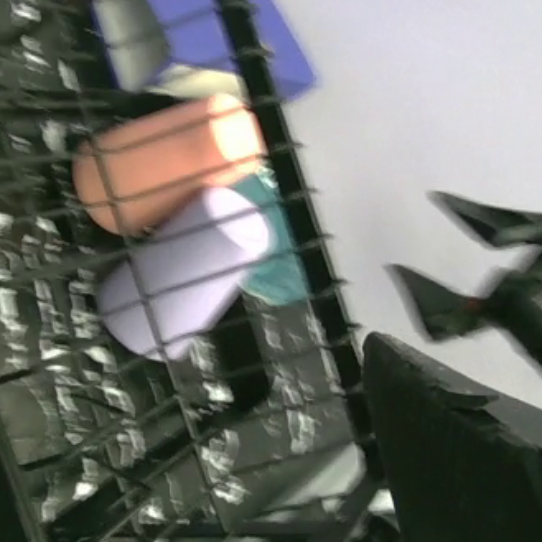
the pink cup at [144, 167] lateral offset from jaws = left: 31 millimeters
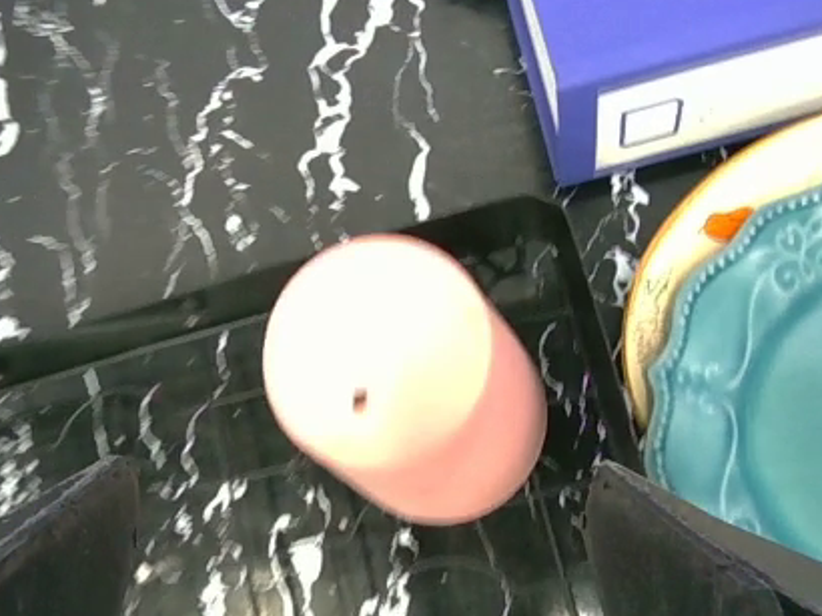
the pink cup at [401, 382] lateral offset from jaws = right: 12 millimeters
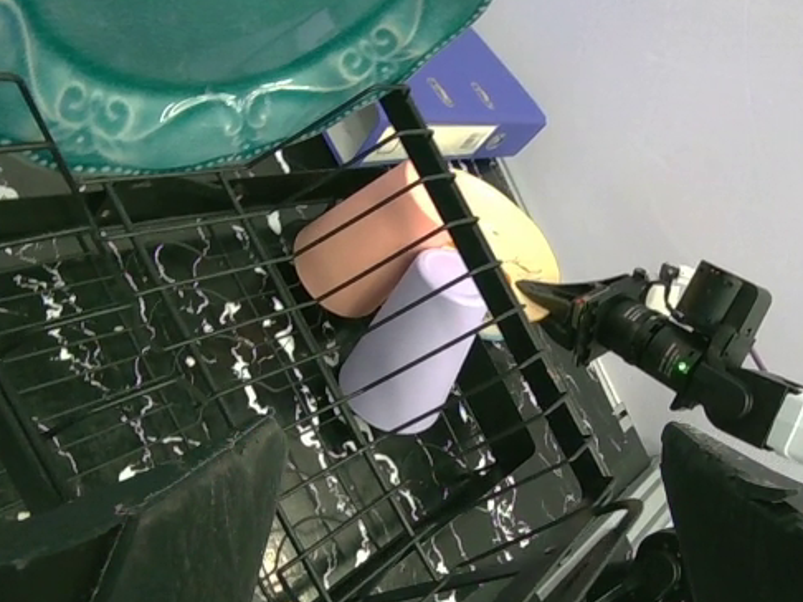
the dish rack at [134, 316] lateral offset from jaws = left: 230 millimeters
